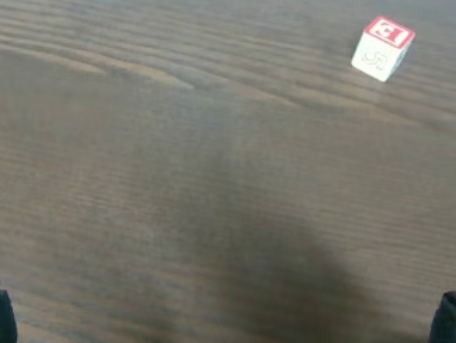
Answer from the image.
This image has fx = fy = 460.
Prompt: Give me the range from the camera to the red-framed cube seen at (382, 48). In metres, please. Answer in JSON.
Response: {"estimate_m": 0.323}

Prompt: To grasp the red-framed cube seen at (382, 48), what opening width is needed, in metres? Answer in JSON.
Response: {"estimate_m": 0.031}

